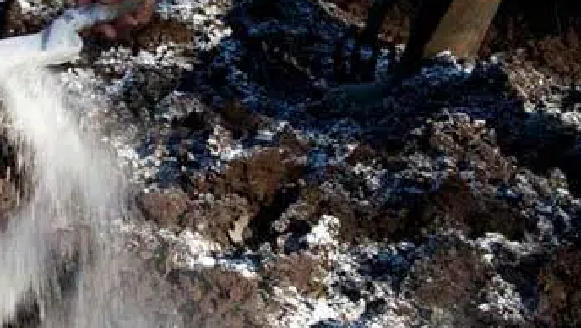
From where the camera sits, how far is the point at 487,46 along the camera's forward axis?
3403mm

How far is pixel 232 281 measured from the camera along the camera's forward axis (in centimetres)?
222

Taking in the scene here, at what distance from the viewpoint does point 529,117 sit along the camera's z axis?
296cm

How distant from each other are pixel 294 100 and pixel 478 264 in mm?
963

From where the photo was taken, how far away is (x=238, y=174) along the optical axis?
2.63 metres

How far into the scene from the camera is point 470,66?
10.5ft

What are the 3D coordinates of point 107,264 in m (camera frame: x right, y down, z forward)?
(-0.38, 0.21, 2.28)

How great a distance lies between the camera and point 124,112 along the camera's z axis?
296 cm

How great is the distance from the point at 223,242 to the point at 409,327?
48 centimetres

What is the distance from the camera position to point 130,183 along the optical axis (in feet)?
8.54

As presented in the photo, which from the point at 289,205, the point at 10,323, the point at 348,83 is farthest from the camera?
the point at 348,83

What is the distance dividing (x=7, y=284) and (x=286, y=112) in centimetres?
107

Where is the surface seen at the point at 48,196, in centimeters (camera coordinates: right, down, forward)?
(-55, 8, 248)

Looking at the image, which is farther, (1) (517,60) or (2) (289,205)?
(1) (517,60)

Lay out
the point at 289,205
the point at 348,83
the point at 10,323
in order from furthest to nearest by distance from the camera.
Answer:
the point at 348,83 > the point at 289,205 > the point at 10,323

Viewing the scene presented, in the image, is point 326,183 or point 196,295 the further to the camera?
point 326,183

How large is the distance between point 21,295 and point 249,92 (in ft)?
3.74

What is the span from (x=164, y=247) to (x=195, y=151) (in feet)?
1.54

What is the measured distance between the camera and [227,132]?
2.84 metres

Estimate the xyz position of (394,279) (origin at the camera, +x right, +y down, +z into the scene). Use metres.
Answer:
(0.22, 0.24, 2.31)

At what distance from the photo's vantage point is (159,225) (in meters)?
2.44

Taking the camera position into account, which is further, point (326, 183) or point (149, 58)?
point (149, 58)

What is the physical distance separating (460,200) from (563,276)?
0.31 metres
